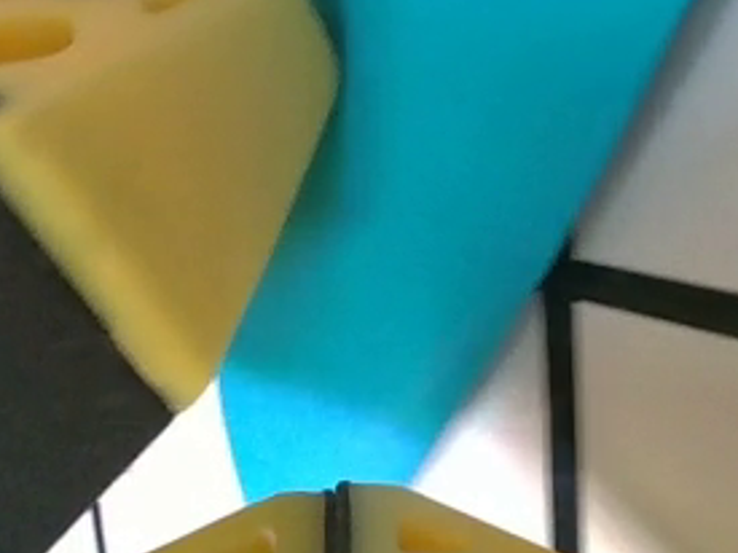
The distance from the camera to the spot at pixel (x=320, y=441) is 13.1 cm.
The scene depth at the spot at pixel (x=540, y=92) is 9.2 cm.
The camera is separated from the spot at pixel (x=449, y=390) by 11.1 cm.
Of the spot at pixel (x=318, y=183) and the spot at pixel (x=175, y=328), the more remote from the camera is the spot at pixel (x=318, y=183).
The z-distance from the camera to the spot at pixel (x=299, y=14) is 10.3 cm.
